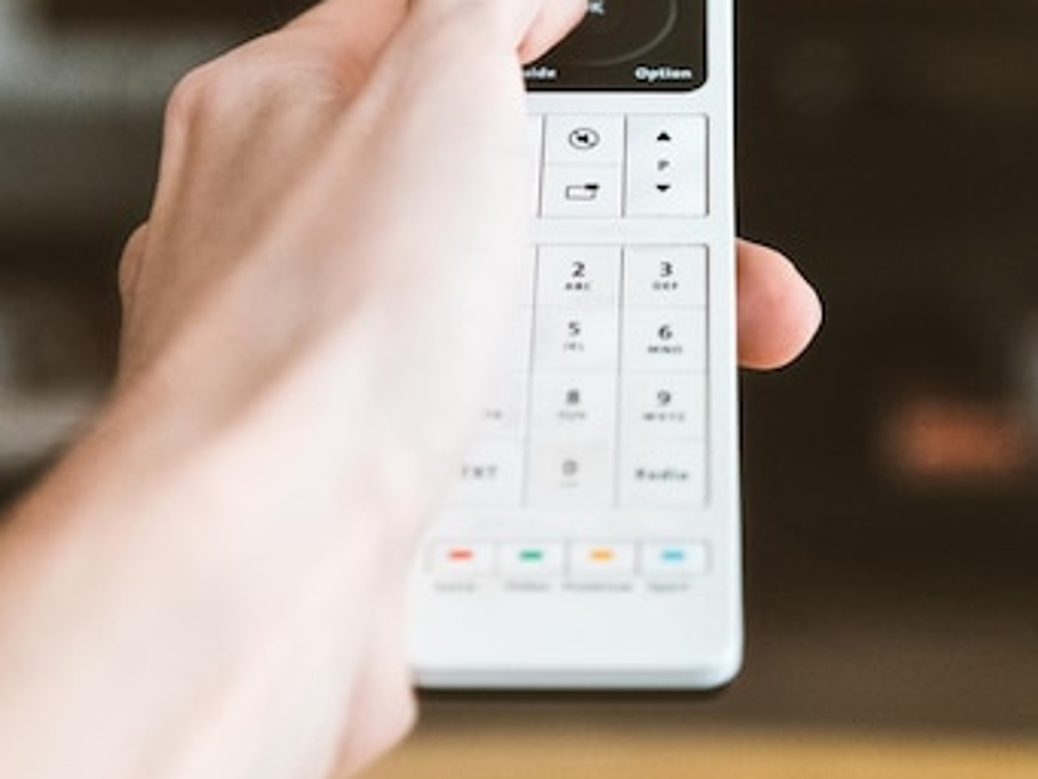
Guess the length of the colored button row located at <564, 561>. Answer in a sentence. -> It's 4.2 cm long.
